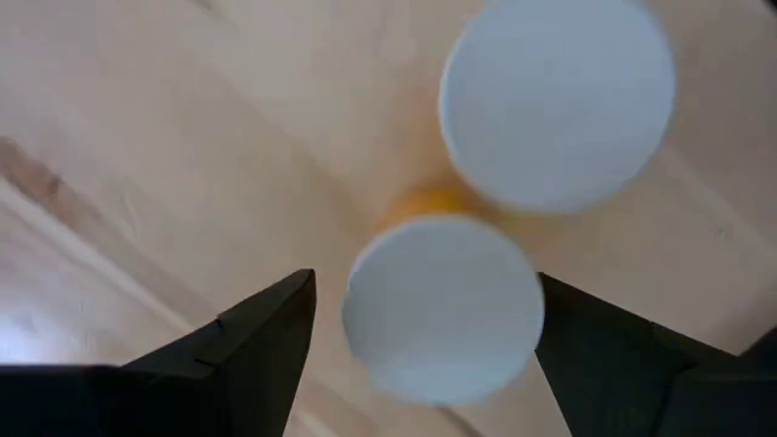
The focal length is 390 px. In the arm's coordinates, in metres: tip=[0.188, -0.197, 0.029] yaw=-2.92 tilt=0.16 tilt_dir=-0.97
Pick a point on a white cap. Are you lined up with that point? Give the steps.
White cap: pixel (443, 308)
Going straight down, the gripper lands at: (427, 290)
Error right in the image ≈ 0.003 m
Error up in the image ≈ 0.003 m
Image right, in the arm's axes = (cos(yaw), sin(yaw)) = (cos(-2.92), sin(-2.92)) = (-0.976, -0.220)
Image up, in the arm's axes = (-sin(yaw), cos(yaw)) = (0.220, -0.976)
Move = error right × image right + error up × image up = 0.003 × (-0.976, -0.220) + 0.003 × (0.220, -0.976) = (-0.002, -0.004) m
New position = tip + move = (0.188, -0.197) + (-0.002, -0.004) = (0.186, -0.201) m
Distance to move = √((-0.002)² + (-0.004)²) = 0.004 m
Lined up (within 0.02 m)? 0.004 < 0.02, so yes
